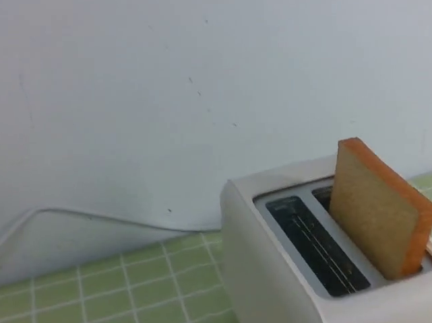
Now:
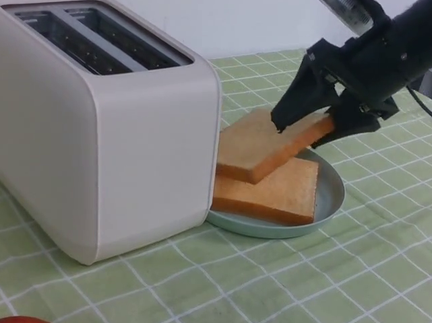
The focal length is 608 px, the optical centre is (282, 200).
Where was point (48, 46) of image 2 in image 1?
[287, 254]
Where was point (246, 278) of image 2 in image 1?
out of view
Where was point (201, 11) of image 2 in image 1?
out of view
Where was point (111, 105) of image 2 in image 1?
out of view
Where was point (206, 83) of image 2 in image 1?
out of view
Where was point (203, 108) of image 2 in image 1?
out of view
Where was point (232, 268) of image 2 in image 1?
out of view
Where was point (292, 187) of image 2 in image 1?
out of view
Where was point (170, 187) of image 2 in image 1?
out of view
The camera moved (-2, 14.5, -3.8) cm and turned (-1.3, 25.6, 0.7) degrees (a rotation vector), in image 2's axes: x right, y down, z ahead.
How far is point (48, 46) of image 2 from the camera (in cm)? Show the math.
In image 1: (287, 254)
Lens distortion: small
With the camera's turn undone = (287, 254) rotated by (1.3, -25.6, -0.7) degrees = (-2, 247)
Shift in y = 247 − 46 = 201 px
Pixels from centre = 247 − 200 = 47 px
Depth = (focal length × move down − pixels from centre × move ahead) / shift = (608 × 14.5 − 47 × (-3.8)) / 201 = (8816 − (-178.6)) / 201 = 8994.6 / 201 = 44.7 cm
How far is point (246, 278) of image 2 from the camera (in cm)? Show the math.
In image 1: out of view, so can't triangulate
Estimated depth ≈ 52.8 cm
